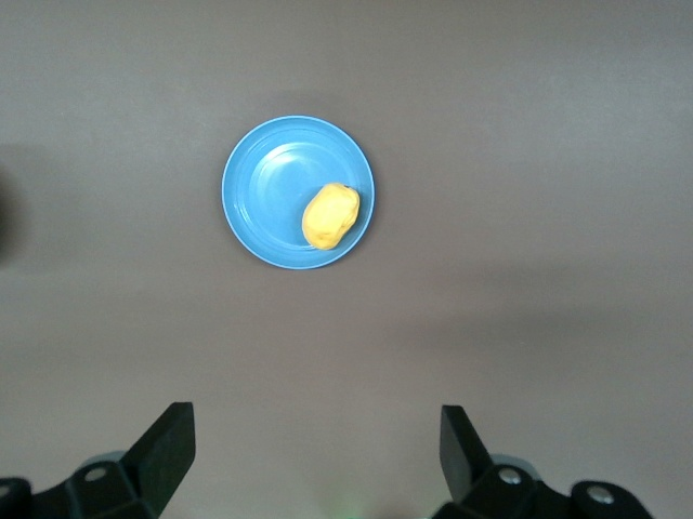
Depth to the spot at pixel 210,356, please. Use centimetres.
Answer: 60.8 cm
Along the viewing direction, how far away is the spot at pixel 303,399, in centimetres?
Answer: 62.3 cm
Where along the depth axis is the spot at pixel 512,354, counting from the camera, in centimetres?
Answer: 61.3 cm
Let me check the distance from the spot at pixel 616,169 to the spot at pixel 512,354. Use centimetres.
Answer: 29.4 cm
